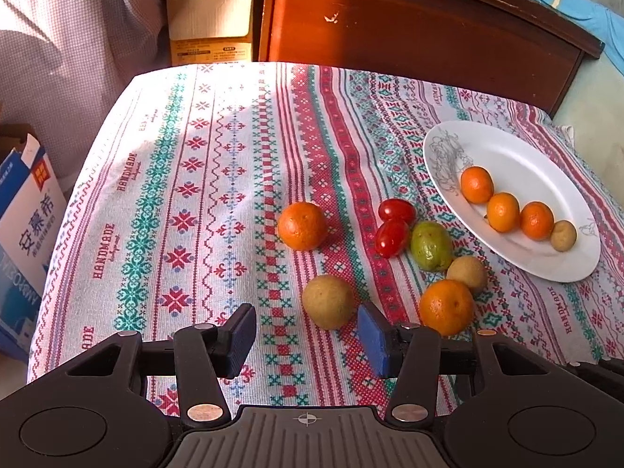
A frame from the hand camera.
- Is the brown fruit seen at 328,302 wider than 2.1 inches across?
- nope
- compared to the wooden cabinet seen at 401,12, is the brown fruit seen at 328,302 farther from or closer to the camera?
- closer
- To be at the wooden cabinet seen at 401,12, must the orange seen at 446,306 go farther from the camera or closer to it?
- farther
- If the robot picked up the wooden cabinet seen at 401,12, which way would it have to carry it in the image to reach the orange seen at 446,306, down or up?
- down
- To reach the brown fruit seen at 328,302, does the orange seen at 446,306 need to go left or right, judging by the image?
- left
